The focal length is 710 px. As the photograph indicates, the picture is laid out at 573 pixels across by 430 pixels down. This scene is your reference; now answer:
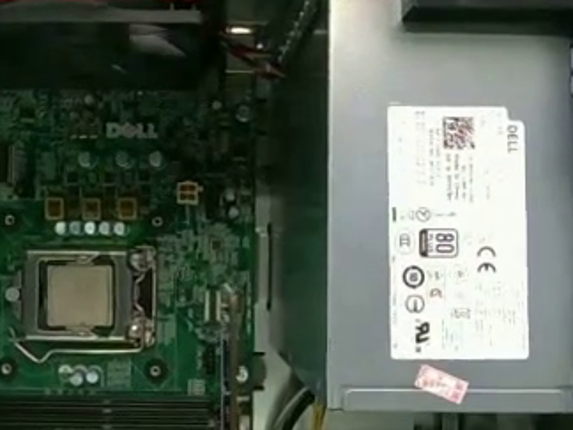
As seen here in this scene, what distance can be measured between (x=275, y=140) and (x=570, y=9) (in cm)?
16.3

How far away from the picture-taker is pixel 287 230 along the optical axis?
0.313m

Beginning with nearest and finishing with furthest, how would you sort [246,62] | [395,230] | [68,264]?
[395,230] < [246,62] < [68,264]

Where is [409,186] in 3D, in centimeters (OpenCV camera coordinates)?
(3.7, -0.9, 22.3)

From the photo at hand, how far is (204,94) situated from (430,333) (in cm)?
18.6

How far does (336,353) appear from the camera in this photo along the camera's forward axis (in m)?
0.218

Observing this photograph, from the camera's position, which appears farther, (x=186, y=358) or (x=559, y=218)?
(x=186, y=358)

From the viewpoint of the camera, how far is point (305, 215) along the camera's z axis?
0.867ft

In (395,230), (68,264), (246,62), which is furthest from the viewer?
(68,264)

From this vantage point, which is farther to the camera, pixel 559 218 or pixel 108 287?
pixel 108 287

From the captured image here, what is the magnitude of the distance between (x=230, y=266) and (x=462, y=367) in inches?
6.19

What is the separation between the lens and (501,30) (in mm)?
230

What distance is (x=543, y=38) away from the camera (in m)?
0.232

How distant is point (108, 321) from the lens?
33.9 centimetres

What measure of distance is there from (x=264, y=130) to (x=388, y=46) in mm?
148

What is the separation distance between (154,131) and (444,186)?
0.573 feet

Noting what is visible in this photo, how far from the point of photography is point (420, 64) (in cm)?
22.6

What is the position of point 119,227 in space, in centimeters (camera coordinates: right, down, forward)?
(-8.2, 0.6, 33.9)

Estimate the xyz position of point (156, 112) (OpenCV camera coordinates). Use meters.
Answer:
(-0.066, -0.052, 0.354)

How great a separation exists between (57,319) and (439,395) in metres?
0.196

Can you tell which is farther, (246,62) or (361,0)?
(246,62)

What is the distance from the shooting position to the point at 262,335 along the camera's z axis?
1.190ft

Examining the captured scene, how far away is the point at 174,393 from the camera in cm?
34.6
